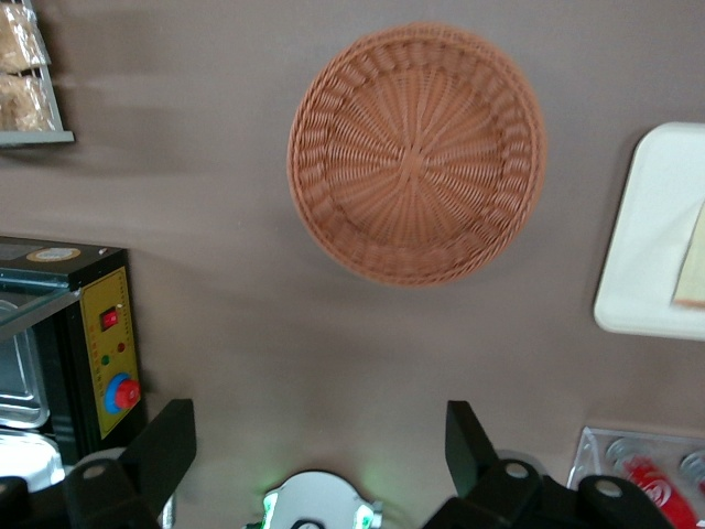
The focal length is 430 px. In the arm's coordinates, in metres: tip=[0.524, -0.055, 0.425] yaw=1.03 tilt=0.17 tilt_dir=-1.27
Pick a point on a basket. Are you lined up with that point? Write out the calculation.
Basket: at (418, 152)
Going straight down, the gripper lands at: (380, 218)
Error right in the picture ~ 0.046 m
Error up in the picture ~ 0.083 m
Picture right, in the arm's axes = (cos(yaw), sin(yaw)) = (cos(1.03), sin(1.03)) = (0.515, 0.857)
Picture up, in the arm's axes = (-sin(yaw), cos(yaw)) = (-0.857, 0.515)
Move = error right * picture right + error up * picture up = 0.046 * (0.515, 0.857) + 0.083 * (-0.857, 0.515) = (-0.047, 0.082) m
Goal = tip + move = (0.524, -0.055) + (-0.047, 0.082) = (0.477, 0.027) m
Length of the move = sqrt((-0.047)**2 + 0.082**2) = 0.095 m
Lined up (within 0.02 m)? 0.095 >= 0.02, so no
